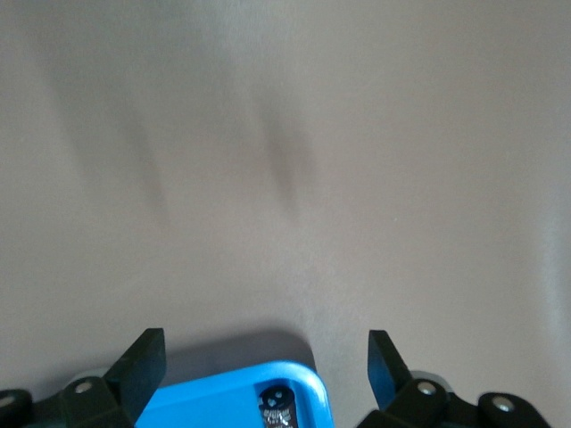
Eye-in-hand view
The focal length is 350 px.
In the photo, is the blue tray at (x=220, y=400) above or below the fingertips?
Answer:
below
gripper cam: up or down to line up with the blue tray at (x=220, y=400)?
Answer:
down
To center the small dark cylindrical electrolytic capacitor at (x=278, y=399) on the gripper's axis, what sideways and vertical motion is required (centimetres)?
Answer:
right 0.3 cm, down 8.7 cm
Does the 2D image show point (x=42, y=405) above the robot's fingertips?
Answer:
no
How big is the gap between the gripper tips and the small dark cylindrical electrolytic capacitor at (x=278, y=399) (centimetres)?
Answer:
12.9 cm
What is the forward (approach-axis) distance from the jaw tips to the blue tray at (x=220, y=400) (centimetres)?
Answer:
11.0 cm
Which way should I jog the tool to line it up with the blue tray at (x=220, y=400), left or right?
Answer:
left
